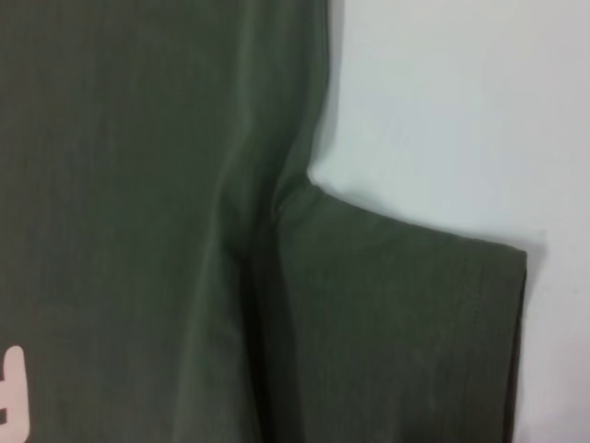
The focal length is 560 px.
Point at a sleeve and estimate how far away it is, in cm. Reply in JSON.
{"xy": [392, 322], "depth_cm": 20.8}
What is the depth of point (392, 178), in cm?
22.5
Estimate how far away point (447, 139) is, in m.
0.221
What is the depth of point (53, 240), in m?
0.277
